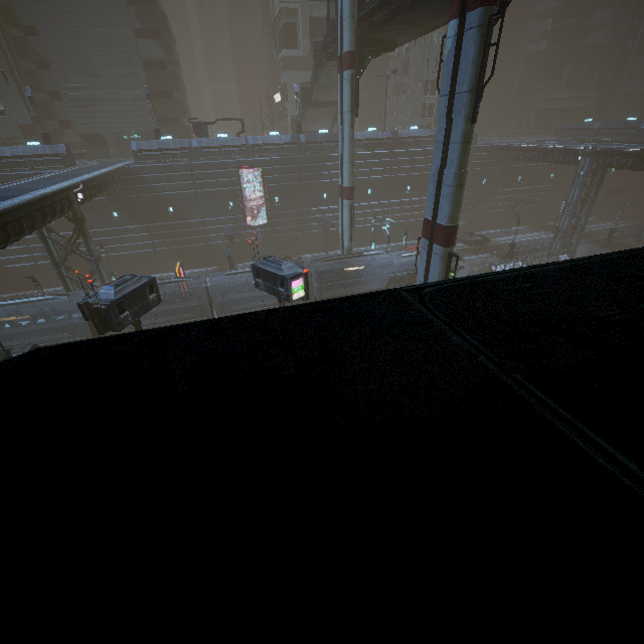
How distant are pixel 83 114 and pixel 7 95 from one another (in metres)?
7.83

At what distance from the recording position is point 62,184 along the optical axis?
65.3 feet

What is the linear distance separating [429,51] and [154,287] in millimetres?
57222

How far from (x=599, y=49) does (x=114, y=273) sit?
8552cm

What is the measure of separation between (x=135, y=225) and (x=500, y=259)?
43.2 m

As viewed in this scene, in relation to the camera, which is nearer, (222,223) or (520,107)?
(222,223)

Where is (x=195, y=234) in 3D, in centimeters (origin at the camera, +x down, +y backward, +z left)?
(-1036, -3831, 1503)

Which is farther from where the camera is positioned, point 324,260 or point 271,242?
point 271,242

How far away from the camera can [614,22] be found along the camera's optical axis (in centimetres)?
5509

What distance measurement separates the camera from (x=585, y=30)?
5441 cm

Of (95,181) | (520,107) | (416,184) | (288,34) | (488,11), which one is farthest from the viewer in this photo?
(520,107)

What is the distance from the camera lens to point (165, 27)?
39.2 m

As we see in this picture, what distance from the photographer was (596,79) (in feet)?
193

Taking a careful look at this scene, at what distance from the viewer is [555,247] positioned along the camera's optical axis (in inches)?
1634

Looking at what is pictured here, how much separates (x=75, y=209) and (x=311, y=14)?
44.0 m

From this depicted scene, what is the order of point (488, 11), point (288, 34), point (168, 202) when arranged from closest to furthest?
1. point (488, 11)
2. point (168, 202)
3. point (288, 34)

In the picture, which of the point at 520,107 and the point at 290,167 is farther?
the point at 520,107

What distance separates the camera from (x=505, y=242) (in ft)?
149

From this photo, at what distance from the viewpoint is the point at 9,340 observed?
79.7 ft

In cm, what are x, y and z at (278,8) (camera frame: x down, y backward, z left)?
(-4539, -4662, 634)

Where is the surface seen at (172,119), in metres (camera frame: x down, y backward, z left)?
(-27.73, -44.03, 20.43)

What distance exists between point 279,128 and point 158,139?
32.4 meters

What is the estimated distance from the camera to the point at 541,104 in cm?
5950
